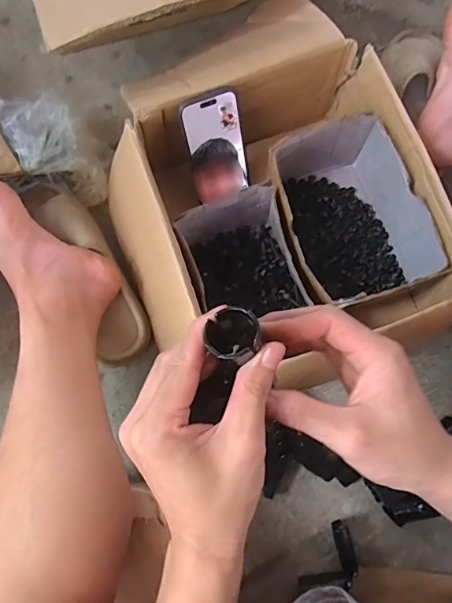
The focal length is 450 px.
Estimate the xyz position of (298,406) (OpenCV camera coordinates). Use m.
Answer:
(0.044, 0.064, 0.275)

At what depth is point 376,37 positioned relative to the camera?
0.706 meters

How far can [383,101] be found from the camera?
1.769 ft

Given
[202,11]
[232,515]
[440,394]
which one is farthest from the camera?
[202,11]

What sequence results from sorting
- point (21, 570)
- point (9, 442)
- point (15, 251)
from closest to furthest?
point (21, 570)
point (9, 442)
point (15, 251)

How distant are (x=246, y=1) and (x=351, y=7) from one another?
0.173 metres

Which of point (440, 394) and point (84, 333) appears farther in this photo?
point (440, 394)

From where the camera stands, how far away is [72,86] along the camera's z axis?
25.82 inches

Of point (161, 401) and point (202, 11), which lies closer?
point (161, 401)

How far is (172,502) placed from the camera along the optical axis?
0.853 ft

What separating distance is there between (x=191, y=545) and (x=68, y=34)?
0.525m

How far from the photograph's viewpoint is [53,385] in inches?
16.70

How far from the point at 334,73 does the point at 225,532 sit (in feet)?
1.762

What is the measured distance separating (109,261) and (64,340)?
4.32 inches

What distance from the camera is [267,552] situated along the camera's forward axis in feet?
1.769

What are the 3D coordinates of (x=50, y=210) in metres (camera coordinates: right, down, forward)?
(-0.215, -0.111, 0.550)

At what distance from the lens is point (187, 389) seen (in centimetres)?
25.8

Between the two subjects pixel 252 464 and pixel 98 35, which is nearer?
pixel 252 464

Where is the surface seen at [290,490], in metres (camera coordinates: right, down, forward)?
(0.078, 0.230, 0.547)

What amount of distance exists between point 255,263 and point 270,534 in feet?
1.089

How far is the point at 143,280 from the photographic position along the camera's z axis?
0.540 meters

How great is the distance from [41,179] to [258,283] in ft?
1.044

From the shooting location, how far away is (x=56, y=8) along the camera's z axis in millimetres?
514
